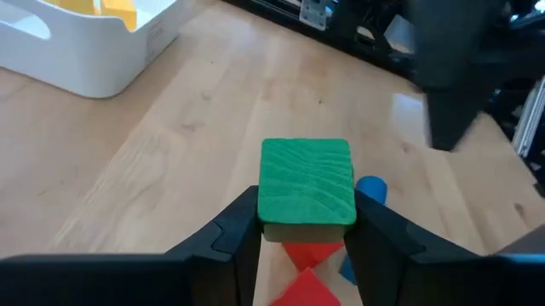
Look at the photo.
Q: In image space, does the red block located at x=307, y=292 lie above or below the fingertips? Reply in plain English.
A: The red block located at x=307, y=292 appears below the fingertips in the image.
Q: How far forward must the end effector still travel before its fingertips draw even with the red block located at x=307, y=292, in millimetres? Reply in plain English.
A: Projected onto the approach axis, the distance from the fingertips to the red block located at x=307, y=292 comes to 35 millimetres.
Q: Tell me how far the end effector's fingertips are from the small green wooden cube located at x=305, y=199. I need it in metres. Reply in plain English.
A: Measured from the fingertips, the small green wooden cube located at x=305, y=199 is 0.025 metres away.
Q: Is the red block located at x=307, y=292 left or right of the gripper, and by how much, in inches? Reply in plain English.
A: In the left-right direction, the red block located at x=307, y=292 is displaced from the claw by 0.4 inches to the right.
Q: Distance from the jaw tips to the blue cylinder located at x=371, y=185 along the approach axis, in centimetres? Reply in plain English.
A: The forward offset of the blue cylinder located at x=371, y=185 from the gripper's fingertips along the gripper's axis is 13.8 centimetres.
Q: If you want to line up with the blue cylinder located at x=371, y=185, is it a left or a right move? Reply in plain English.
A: With the gripper as reference, the blue cylinder located at x=371, y=185 sits to the right.
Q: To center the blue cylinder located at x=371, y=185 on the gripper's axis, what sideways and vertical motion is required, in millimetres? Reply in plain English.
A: The in-plane displacement from the gripper axis to the blue cylinder located at x=371, y=185 amounts to 80 millimetres to the right and 59 millimetres down.
